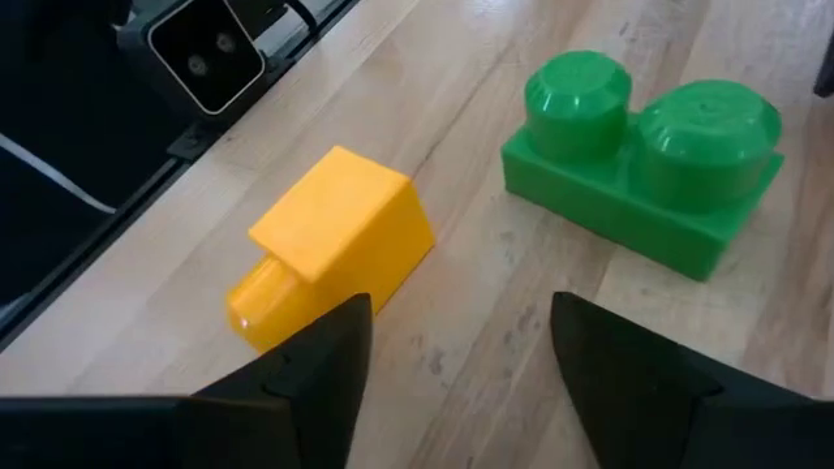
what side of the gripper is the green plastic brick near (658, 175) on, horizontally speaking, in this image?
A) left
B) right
B
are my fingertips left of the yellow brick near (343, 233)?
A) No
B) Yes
A
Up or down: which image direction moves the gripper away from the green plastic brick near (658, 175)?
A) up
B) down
B
